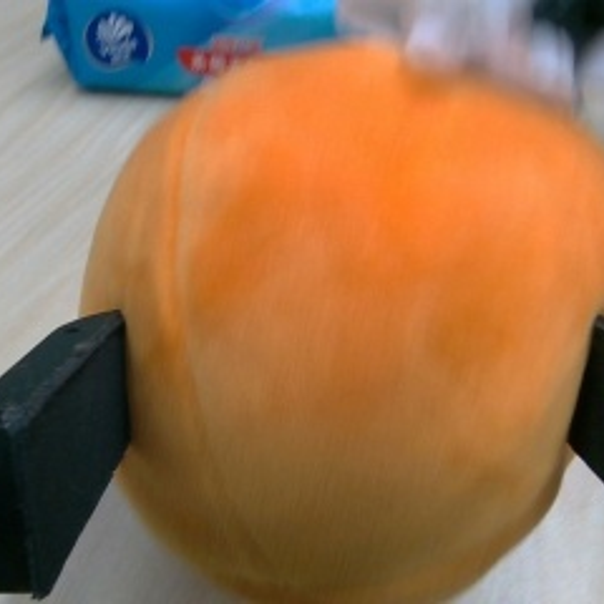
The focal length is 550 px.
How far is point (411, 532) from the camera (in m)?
0.08
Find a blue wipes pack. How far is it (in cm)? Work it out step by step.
Pixel: (137, 44)
Edge pixels: (59, 47), (293, 47)
Size in the image = 293 − 59 = 234 px
Physical size ≈ 12.4 cm
Distance = focal length × physical size ÷ size in the image = 550 × 12.4 ÷ 234 = 29.1 cm
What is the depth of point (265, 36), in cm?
27.1
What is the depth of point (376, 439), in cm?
7.2
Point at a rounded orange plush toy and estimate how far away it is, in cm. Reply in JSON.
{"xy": [371, 245], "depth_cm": 8.2}
